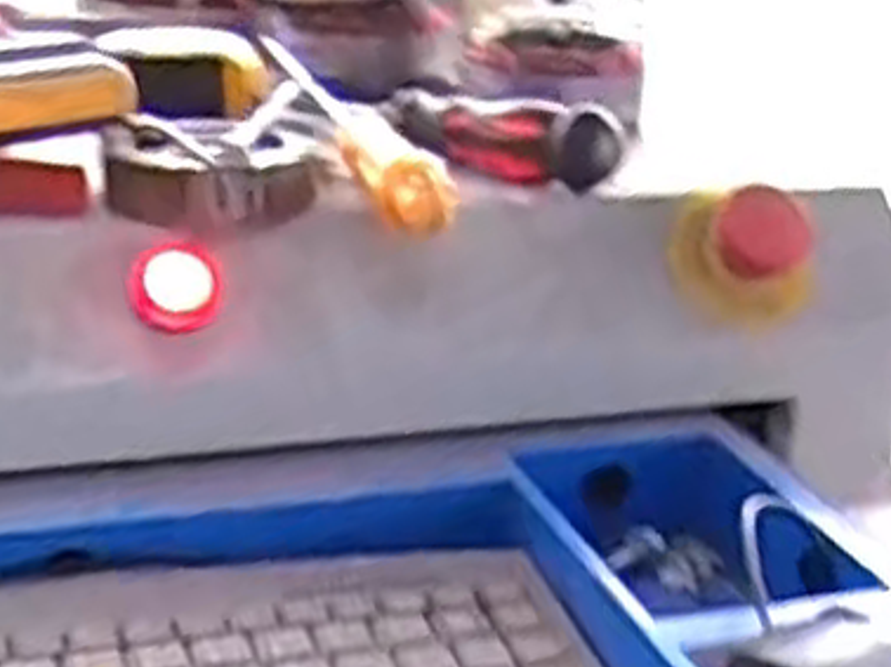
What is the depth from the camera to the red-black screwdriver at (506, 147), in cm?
66.3
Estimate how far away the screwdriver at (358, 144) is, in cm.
67.9
